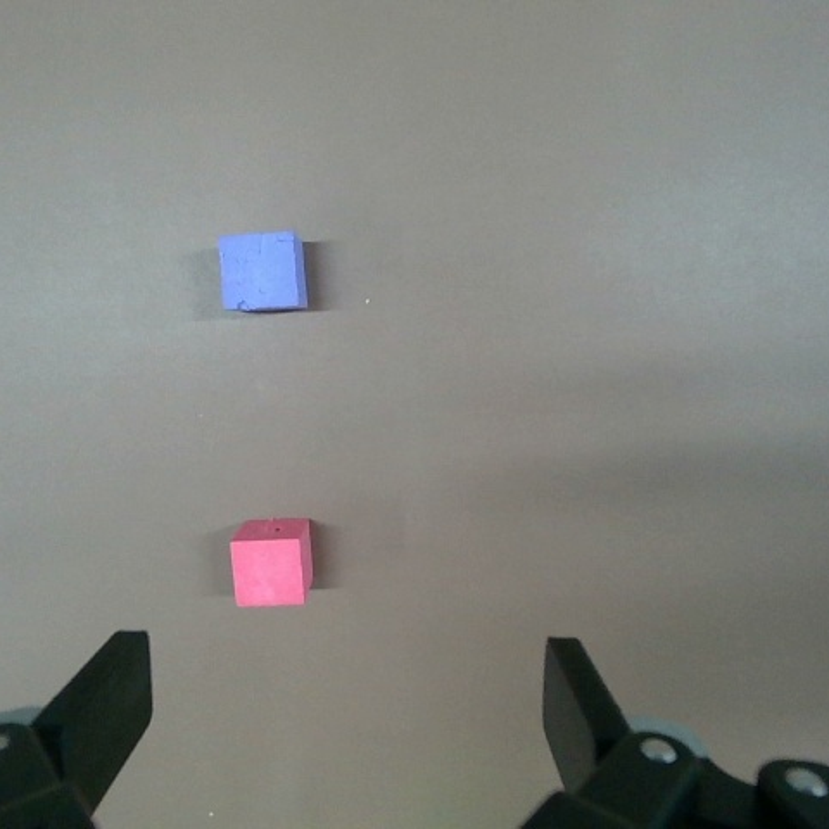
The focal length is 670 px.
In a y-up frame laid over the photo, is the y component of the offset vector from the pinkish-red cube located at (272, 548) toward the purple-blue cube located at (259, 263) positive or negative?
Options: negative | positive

positive

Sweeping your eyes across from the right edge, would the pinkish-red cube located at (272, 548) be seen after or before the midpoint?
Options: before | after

after

